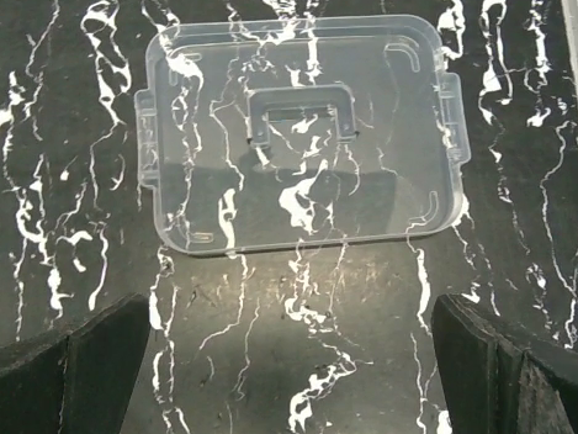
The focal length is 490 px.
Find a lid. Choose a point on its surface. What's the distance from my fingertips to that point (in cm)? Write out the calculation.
Where the fingertips would meet: pixel (289, 302), depth ≈ 14.9 cm
Lid: pixel (292, 132), depth ≈ 37.4 cm
Forward = object depth − fingertip depth = 37.4 − 14.9 = 22.5 cm
Right of the fingertips ≈ -1.0 cm
Down from the fingertips ≈ -10.5 cm
Straight-line distance = √(forward² + right² + down²) = √(22.5² + (-1.0)² + (-10.5)²) = 24.8 cm
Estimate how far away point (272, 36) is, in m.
0.38
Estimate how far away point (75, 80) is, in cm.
36.7
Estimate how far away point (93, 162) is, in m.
0.36
